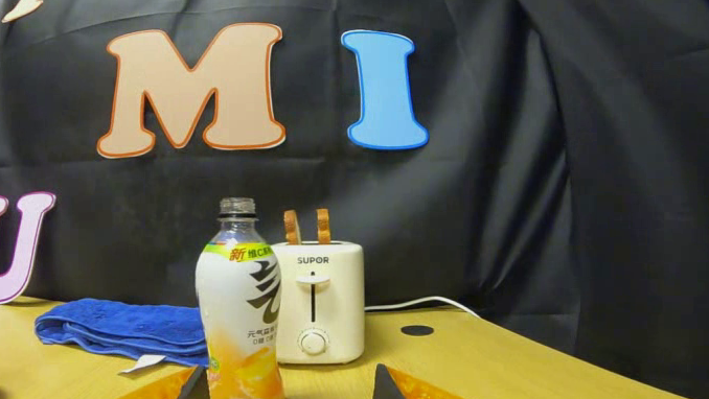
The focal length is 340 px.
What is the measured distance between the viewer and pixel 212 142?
0.575 m

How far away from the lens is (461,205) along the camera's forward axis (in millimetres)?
622

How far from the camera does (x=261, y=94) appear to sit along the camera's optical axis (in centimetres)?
60.2

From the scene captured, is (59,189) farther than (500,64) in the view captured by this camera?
No

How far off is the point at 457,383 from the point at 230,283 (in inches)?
10.71

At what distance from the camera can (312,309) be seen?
1.183 feet

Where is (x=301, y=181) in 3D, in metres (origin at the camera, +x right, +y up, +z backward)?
(-0.096, 0.038, -0.606)

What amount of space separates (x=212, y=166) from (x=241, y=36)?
333mm

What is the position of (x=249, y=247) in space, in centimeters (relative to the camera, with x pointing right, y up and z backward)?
(-6.7, -3.4, -20.4)

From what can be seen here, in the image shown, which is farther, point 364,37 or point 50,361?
point 364,37

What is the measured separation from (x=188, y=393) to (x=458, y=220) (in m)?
0.587

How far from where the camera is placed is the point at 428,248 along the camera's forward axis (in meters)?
0.609

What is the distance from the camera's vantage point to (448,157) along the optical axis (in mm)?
638

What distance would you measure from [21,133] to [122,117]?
12.12 inches

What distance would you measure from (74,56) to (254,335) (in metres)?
0.820

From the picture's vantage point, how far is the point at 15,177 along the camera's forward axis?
465 mm

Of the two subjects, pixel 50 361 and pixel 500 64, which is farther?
pixel 500 64

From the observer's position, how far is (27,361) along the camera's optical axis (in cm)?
20.1

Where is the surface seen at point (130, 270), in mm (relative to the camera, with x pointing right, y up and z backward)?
(-428, -149, -525)

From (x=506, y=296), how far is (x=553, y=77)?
0.568 m

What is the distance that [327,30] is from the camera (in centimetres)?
65.4
